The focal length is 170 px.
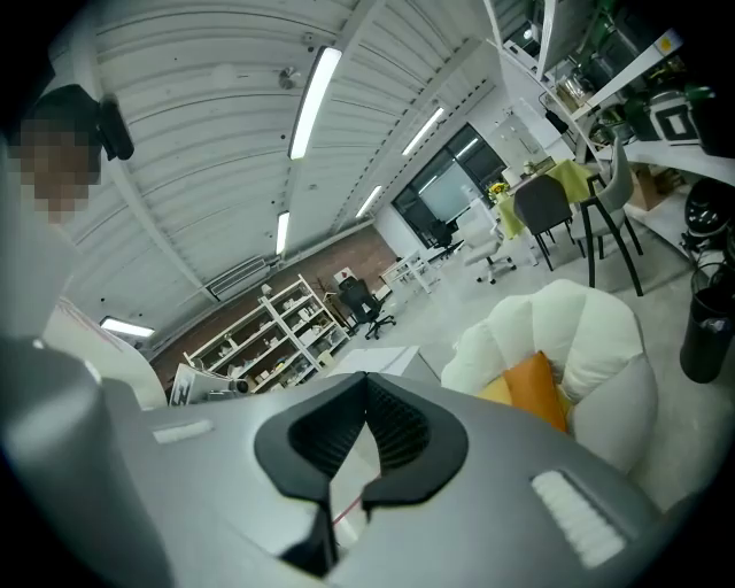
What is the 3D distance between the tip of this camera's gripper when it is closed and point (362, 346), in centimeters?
317.2

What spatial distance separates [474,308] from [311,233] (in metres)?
4.341

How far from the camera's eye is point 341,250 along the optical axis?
503.1 centimetres

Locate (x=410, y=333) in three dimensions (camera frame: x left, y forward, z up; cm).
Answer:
(-58.6, 230.8, -64.6)

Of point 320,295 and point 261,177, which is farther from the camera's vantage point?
point 320,295

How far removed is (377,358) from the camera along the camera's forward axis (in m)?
1.250

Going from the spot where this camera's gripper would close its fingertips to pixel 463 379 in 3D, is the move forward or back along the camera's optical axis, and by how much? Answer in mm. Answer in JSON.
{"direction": "forward", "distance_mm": 596}

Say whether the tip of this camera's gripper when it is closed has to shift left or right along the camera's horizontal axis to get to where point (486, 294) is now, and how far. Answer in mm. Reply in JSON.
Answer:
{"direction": "right", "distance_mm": 1323}

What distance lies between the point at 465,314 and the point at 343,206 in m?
4.064

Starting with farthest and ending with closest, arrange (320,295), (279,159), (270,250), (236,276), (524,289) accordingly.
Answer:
1. (320,295)
2. (270,250)
3. (236,276)
4. (279,159)
5. (524,289)

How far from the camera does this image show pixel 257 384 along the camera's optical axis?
2824 millimetres

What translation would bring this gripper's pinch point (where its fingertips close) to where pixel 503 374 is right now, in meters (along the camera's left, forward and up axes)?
(-0.566, 0.456, -0.311)

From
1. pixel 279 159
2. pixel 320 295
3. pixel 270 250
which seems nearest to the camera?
pixel 279 159

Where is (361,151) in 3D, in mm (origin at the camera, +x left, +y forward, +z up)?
(126, 2748, 2525)

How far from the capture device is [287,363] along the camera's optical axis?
316.8cm

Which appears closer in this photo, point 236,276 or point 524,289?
point 524,289

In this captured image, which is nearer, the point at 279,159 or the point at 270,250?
the point at 279,159

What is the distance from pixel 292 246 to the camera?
14.109ft

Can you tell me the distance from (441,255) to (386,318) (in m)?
2.898

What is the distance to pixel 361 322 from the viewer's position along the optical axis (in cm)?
291.3

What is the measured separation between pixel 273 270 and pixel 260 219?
1.661m

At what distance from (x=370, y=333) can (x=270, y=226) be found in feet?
9.223

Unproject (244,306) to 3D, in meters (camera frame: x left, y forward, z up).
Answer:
(2.901, 3.554, -0.454)

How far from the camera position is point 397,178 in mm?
4792

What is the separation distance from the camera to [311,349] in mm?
3638

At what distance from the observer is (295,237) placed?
409.2cm

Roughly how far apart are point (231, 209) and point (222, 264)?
132.7 cm
